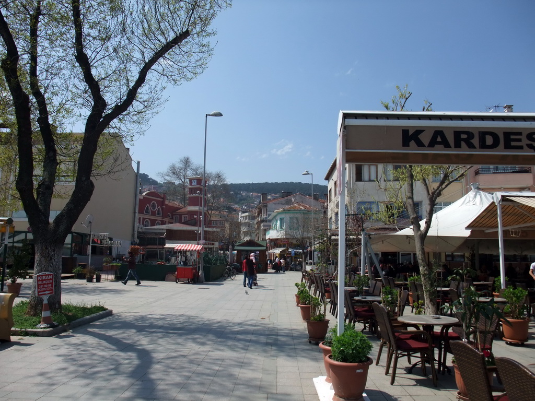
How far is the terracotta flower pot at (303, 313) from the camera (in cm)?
930.5
